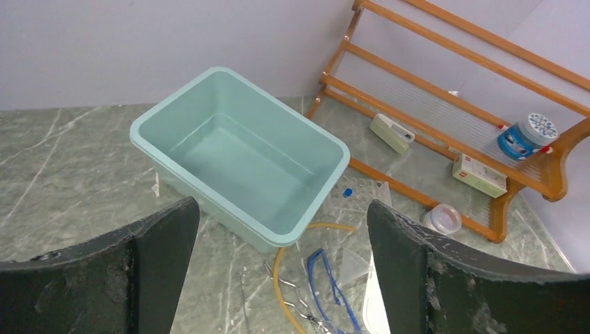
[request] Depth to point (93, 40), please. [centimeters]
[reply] 49.2 centimeters
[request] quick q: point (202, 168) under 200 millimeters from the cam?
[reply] No
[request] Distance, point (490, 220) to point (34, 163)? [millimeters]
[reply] 908 millimeters
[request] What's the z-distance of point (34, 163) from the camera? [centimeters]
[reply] 51.2 centimeters
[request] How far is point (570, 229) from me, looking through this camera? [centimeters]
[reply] 69.7 centimeters
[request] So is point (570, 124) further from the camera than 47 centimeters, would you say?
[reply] Yes
